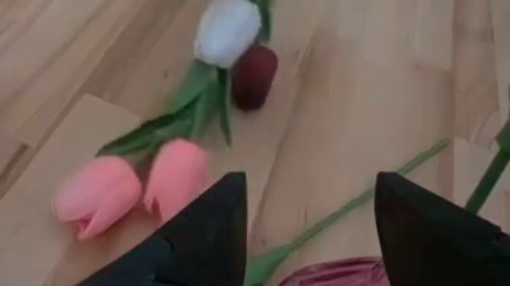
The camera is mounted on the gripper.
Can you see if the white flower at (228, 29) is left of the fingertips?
yes
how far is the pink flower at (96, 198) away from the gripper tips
188 mm
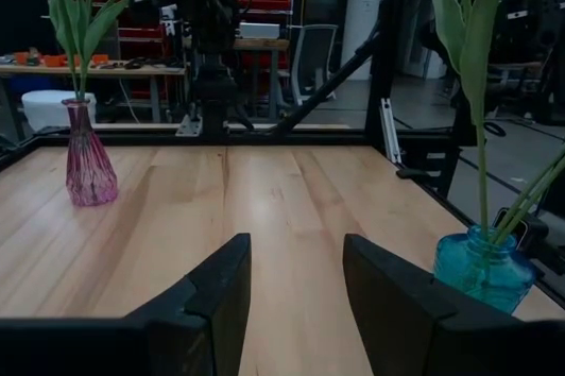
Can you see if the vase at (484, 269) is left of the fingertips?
no
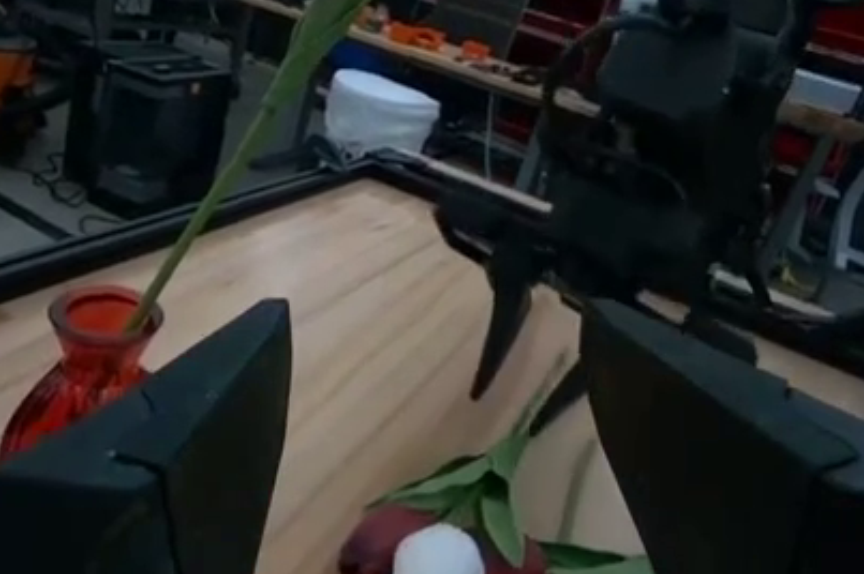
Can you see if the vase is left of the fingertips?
yes
